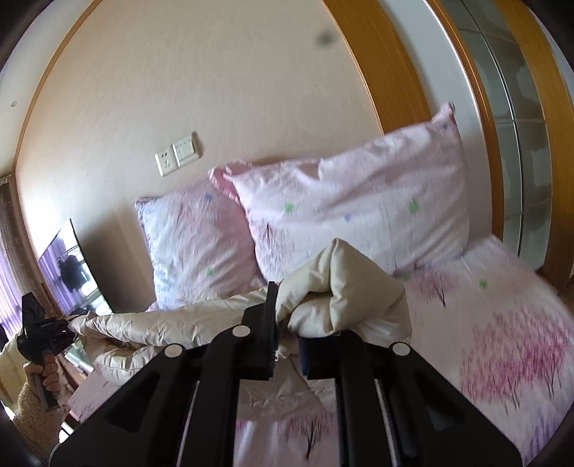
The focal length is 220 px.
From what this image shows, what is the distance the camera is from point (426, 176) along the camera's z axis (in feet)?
1.140

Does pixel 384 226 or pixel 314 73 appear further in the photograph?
pixel 314 73

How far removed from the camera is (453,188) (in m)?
0.345

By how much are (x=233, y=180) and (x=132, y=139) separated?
0.518 m

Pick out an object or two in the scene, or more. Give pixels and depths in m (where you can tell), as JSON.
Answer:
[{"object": "pink tree-print bed", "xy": [502, 341]}, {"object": "cream padded garment", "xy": [344, 287], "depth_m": 0.083}]

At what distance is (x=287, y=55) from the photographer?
1.505 feet

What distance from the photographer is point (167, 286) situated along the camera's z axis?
610 mm

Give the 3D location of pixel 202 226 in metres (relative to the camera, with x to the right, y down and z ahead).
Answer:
(-0.225, -0.018, 0.566)

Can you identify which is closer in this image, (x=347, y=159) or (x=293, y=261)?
(x=347, y=159)

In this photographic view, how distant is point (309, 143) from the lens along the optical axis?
54.3cm

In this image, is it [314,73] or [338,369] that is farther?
[314,73]

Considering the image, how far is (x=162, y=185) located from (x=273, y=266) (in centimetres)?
47.8

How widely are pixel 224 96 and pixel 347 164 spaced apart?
0.426m

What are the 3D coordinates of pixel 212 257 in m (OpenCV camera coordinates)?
(-0.197, 0.065, 0.568)

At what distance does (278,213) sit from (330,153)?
0.231 meters

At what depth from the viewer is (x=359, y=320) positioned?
0.084 m

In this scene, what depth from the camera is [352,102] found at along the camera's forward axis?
48.1cm

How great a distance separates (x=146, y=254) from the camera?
30.68 inches
